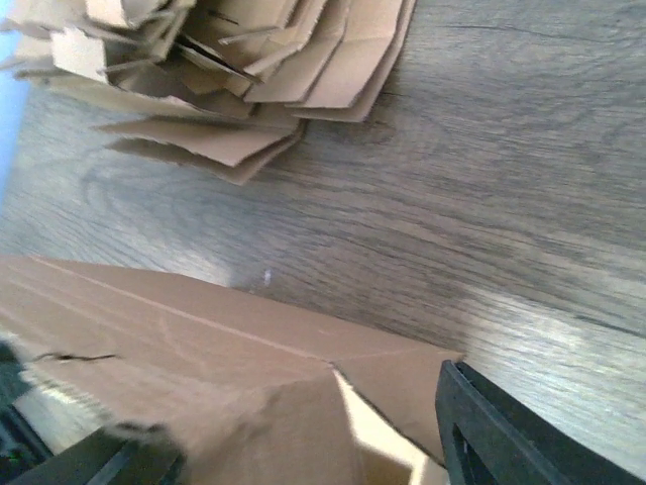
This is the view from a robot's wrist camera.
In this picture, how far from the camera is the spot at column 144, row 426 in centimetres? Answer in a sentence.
The spot at column 144, row 426 sits about 6.1 cm away.
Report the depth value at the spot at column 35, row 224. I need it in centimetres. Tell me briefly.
Around 49.4 cm.
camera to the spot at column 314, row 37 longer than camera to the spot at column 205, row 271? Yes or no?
No.
